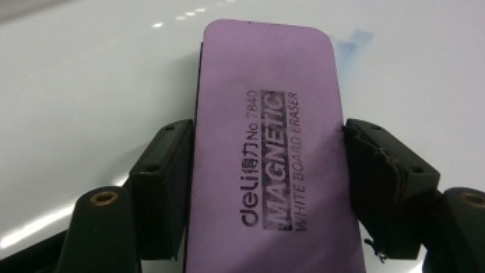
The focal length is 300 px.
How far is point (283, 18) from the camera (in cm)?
16.2
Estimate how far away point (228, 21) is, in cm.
10.6
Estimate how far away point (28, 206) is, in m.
0.109
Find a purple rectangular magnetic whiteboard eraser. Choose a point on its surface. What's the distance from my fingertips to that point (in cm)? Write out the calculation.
Where the fingertips would meet: at (266, 153), depth: about 11.4 cm
Purple rectangular magnetic whiteboard eraser: at (274, 242), depth: about 7.7 cm
Ahead = object depth - fingertip depth = 7.7 - 11.4 = -3.7 cm
Right of the fingertips: about -0.1 cm
Down from the fingertips: about 2.0 cm
Straight-line distance = sqrt(ahead^2 + right^2 + down^2) = sqrt((-3.7)^2 + (-0.1)^2 + 2.0^2) = 4.2 cm
